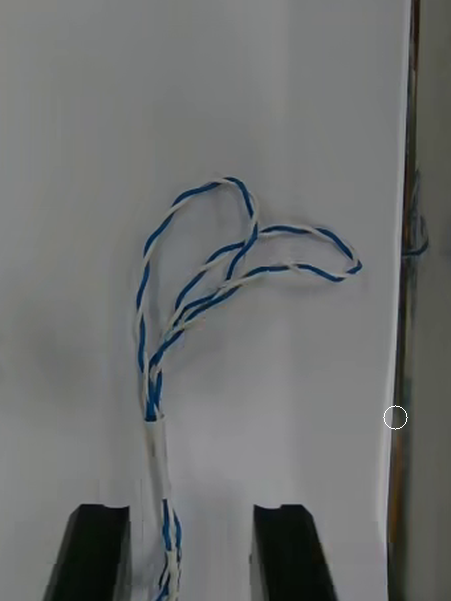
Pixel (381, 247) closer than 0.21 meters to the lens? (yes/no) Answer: yes
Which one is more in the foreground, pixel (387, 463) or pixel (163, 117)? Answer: pixel (163, 117)
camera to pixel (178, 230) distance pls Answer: 0.124 meters
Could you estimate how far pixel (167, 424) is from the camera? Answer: 0.135 meters
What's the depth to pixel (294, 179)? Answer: 0.125 meters
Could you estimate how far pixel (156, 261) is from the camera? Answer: 0.125 meters
